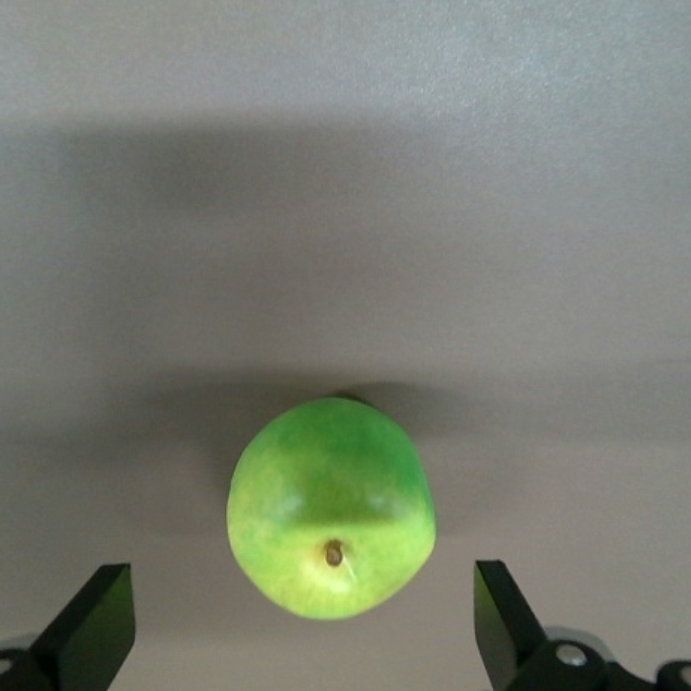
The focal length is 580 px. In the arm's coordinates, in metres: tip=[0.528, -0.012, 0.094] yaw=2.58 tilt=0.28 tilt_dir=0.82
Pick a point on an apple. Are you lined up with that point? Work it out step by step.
Apple: pixel (332, 517)
Where the gripper would land: (315, 494)
Gap right in the image: about 0.006 m
Gap up in the image: about -0.008 m
Image right, in the arm's axes = (cos(yaw), sin(yaw)) = (cos(2.58), sin(2.58)) = (-0.846, 0.533)
Image up, in the arm's axes = (-sin(yaw), cos(yaw)) = (-0.533, -0.846)
Move = gap right * image right + gap up * image up = 0.006 * (-0.846, 0.533) + (-0.008) * (-0.533, -0.846) = (-0.001, 0.010) m
New position = tip + move = (0.528, -0.012) + (-0.001, 0.010) = (0.527, -0.002) m
Length of the move = sqrt((-0.001)^2 + 0.010^2) = 0.010 m
Lined up (within 0.02 m)? 0.010 < 0.02, so yes
